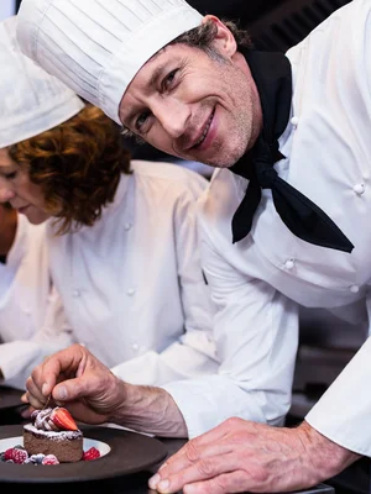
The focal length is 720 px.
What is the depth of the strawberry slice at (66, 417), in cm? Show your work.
Endpoints: (56, 407), (72, 431)
True span ~ 4.7 cm
Apparent span = sqrt((72 - 56)**2 + (431 - 407)**2) = 29 px
Depth = focal length * true span / apparent span = 720 * 4.7 / 29 = 116.7 cm
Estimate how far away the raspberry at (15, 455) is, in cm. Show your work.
Endpoints: (3, 452), (28, 458)
True span ~ 4.1 cm
Apparent span = sqrt((28 - 3)**2 + (458 - 452)**2) = 26 px
Depth = focal length * true span / apparent span = 720 * 4.1 / 26 = 113.5 cm
